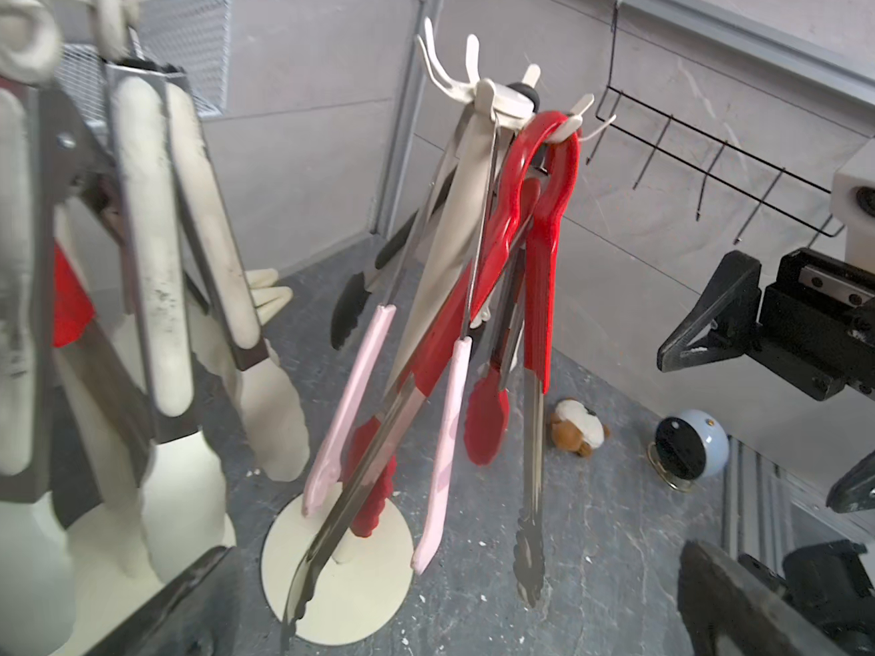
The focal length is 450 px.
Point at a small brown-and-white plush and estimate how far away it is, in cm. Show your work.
Location: (577, 431)
Opposite edges: (562, 449), (590, 410)
Span in pixels = sqrt((590 - 562)**2 + (449 - 410)**2) = 48 px
Real span ~ 6.6 cm
Depth = focal length * real span / span in pixels = 450 * 6.6 / 48 = 61.9 cm
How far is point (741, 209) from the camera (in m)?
0.605
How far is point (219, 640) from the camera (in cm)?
8.8
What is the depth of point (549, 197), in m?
0.189
